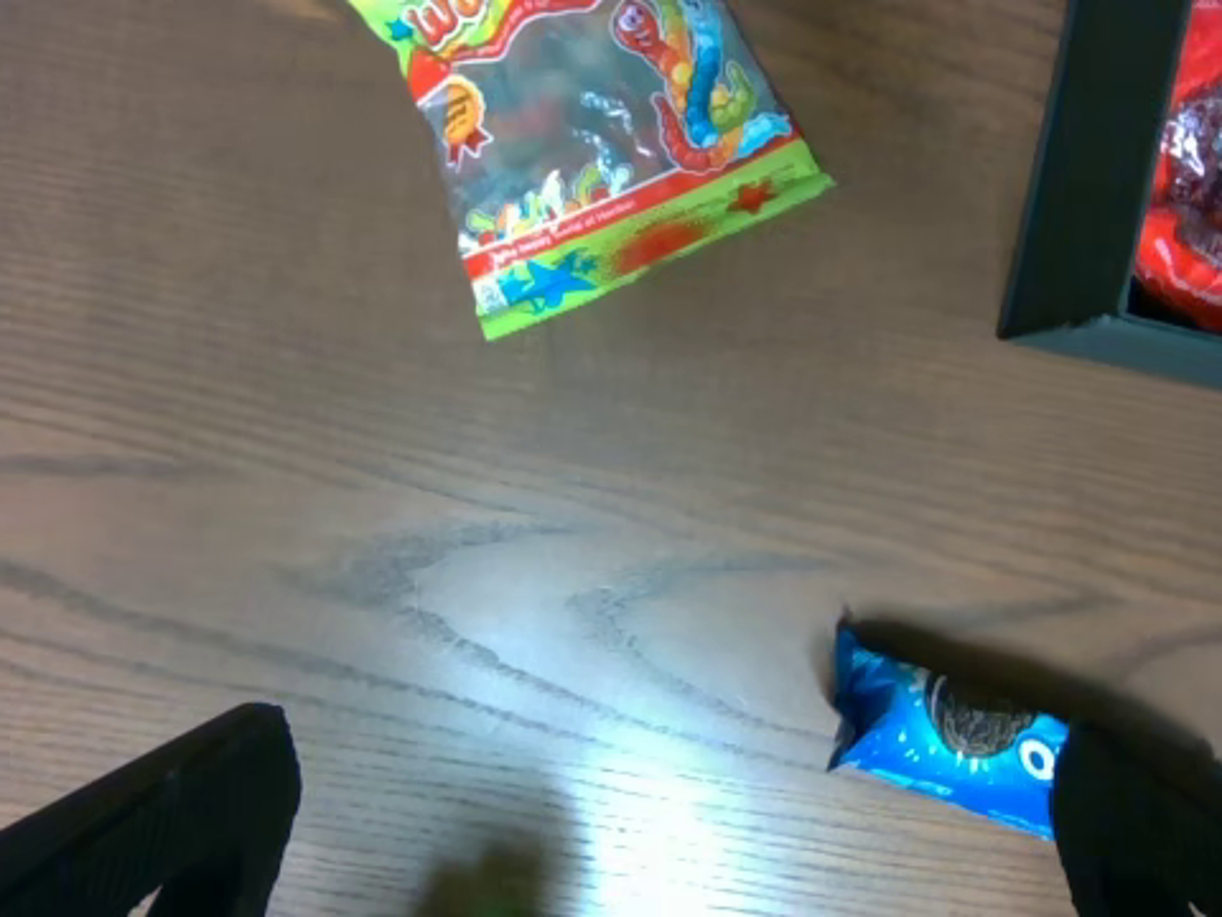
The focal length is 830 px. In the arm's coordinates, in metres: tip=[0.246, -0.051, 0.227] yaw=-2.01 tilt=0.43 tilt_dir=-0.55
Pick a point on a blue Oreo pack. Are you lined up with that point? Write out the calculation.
Blue Oreo pack: at (953, 742)
Spot straight below the gripper: (632, 524)
Offset right in the image ≈ 0.118 m
Offset up in the image ≈ -0.074 m
Image right, in the arm's axes = (cos(yaw), sin(yaw)) = (cos(-2.01), sin(-2.01)) = (-0.425, -0.905)
Image up, in the arm's axes = (-sin(yaw), cos(yaw)) = (0.905, -0.425)
Move = offset right × image right + offset up × image up = 0.118 × (-0.425, -0.905) + (-0.074) × (0.905, -0.425) = (-0.117, -0.075) m
Target = tip + move = (0.246, -0.051) + (-0.117, -0.075) = (0.129, -0.126) m
Length of the move = √((-0.117)² + (-0.075)²) = 0.139 m
Lined up (within 0.02 m)? 0.139 ≥ 0.02, so no
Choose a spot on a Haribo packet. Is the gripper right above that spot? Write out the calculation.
Haribo packet: at (619, 141)
Spot straight below the gripper: (632, 524)
Offset right in the image ≈ -0.006 m
Offset up in the image ≈ 0.141 m
Image right, in the arm's axes = (cos(yaw), sin(yaw)) = (cos(-2.01), sin(-2.01)) = (-0.425, -0.905)
Image up, in the arm's axes = (-sin(yaw), cos(yaw)) = (0.905, -0.425)
Move = offset right × image right + offset up × image up = -0.006 × (-0.425, -0.905) + 0.141 × (0.905, -0.425) = (0.130, -0.054) m
Target = tip + move = (0.246, -0.051) + (0.130, -0.054) = (0.376, -0.105) m
Length of the move = √(0.130² + (-0.054)²) = 0.141 m
Lined up (within 0.02 m)? 0.141 ≥ 0.02, so no
